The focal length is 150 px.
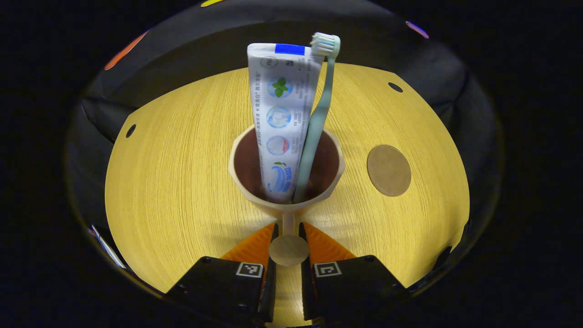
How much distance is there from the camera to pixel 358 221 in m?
0.171

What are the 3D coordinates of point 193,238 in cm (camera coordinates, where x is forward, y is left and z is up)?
(16.5, 14.9, -12.6)

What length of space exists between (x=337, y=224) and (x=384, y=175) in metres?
0.115

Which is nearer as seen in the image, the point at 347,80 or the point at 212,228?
the point at 212,228

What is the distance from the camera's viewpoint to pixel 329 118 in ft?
0.780

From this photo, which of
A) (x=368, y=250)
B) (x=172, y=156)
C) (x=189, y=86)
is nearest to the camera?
(x=368, y=250)

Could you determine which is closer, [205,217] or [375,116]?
[205,217]

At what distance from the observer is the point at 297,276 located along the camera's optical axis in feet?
0.461

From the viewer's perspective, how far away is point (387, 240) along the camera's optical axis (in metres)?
0.155

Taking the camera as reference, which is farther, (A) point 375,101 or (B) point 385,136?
(A) point 375,101

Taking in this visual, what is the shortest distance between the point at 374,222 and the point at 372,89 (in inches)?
13.86

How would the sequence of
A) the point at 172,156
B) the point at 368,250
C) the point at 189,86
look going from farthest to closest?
the point at 189,86 > the point at 172,156 > the point at 368,250

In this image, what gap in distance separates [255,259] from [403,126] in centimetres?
36.2

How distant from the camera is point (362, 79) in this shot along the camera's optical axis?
11.56 inches

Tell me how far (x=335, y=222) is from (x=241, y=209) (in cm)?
12.9

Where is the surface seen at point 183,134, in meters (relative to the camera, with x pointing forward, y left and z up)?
(0.240, 0.222, 0.080)

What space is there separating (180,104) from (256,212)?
14.80 inches

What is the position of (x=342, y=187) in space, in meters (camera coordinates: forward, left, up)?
(0.191, -0.074, -0.031)

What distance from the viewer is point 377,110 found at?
0.821 feet

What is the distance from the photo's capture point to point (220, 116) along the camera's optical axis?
25.1cm

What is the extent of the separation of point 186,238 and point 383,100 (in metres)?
0.520

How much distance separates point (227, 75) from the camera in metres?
0.308

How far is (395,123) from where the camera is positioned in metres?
0.239
